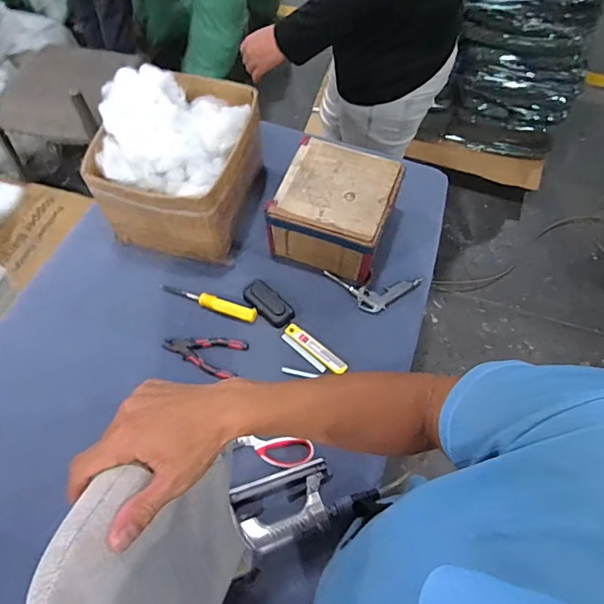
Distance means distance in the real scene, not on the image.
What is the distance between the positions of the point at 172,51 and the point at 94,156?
6.736ft

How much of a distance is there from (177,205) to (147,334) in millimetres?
246

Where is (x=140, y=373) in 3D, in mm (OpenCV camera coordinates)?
(-293, 130, 790)

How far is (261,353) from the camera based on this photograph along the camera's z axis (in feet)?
2.65

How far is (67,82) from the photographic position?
186.0 centimetres

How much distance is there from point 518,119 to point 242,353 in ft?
5.88

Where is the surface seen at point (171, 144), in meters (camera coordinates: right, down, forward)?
(-0.221, -0.266, 0.744)

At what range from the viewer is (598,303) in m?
1.69

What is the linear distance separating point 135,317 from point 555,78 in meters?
1.81

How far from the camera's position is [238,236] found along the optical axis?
0.91 m

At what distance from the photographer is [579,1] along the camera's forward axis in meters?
1.54

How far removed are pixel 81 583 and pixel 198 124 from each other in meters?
0.70

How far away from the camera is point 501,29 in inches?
67.18

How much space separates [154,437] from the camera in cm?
33.1

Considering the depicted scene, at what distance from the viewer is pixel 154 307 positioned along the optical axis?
847 mm

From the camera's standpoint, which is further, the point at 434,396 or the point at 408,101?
the point at 408,101

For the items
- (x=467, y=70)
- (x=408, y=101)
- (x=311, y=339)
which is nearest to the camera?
(x=311, y=339)

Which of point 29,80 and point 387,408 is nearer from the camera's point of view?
point 387,408

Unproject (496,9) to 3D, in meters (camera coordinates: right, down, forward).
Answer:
(0.735, -1.104, 1.673)

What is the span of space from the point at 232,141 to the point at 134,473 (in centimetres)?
64.1

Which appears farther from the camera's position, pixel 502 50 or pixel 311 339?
pixel 502 50

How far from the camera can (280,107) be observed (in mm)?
2465

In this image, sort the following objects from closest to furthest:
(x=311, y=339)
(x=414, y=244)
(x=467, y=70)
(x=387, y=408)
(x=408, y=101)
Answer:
(x=387, y=408)
(x=311, y=339)
(x=414, y=244)
(x=408, y=101)
(x=467, y=70)
